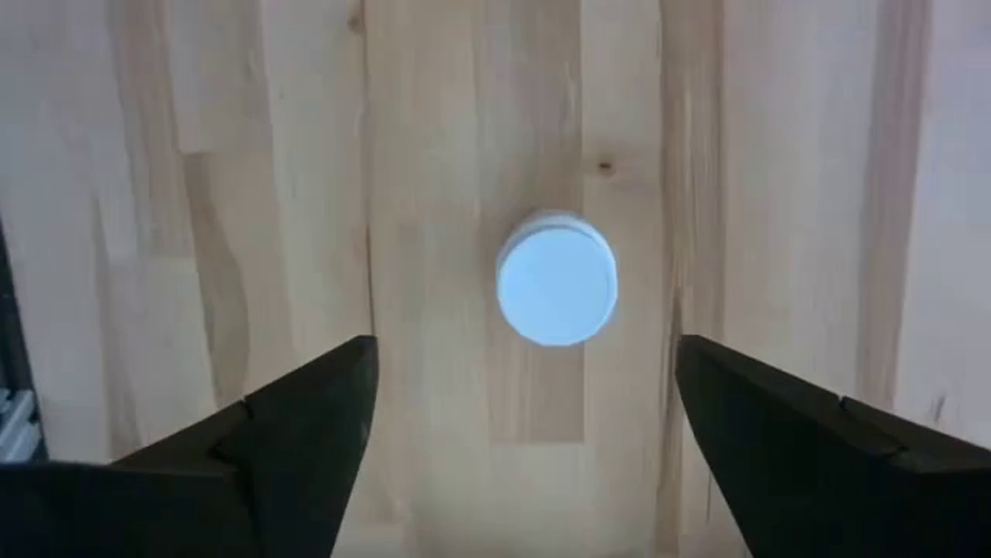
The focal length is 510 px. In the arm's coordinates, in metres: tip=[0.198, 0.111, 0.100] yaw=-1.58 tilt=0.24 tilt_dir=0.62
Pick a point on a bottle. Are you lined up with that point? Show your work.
Bottle: at (556, 279)
Spot straight below the gripper: (548, 321)
Offset right in the picture ≈ 0.002 m
Offset up in the picture ≈ 0.012 m
Picture right, in the arm's axes = (cos(yaw), sin(yaw)) = (cos(-1.58), sin(-1.58)) = (-0.009, -1.000)
Picture up, in the arm's axes = (-sin(yaw), cos(yaw)) = (1.000, -0.009)
Move = offset right × picture right + offset up × picture up = 0.002 × (-0.009, -1.000) + 0.012 × (1.000, -0.009) = (0.012, -0.002) m
Goal = tip + move = (0.198, 0.111) + (0.012, -0.002) = (0.210, 0.109) m
Distance to move = √(0.012² + (-0.002)²) = 0.012 m
Lined up (within 0.02 m)? 0.012 < 0.02, so yes
